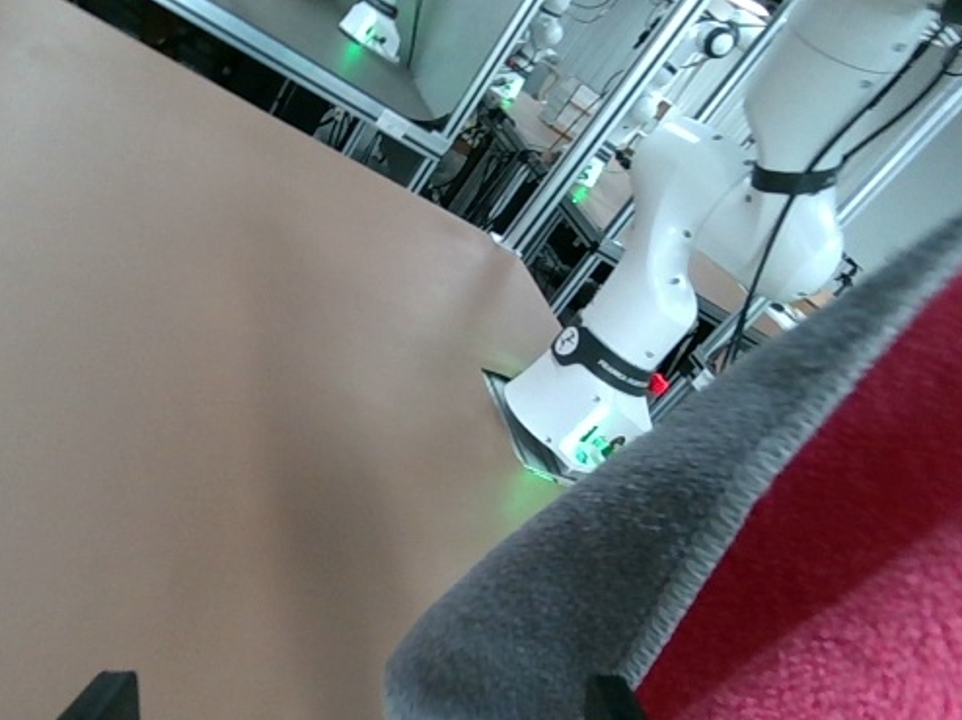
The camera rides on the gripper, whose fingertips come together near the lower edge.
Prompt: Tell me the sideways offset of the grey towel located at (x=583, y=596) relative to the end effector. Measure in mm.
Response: 51 millimeters to the right

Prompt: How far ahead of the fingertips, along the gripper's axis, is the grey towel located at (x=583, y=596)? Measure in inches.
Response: 0.7 inches

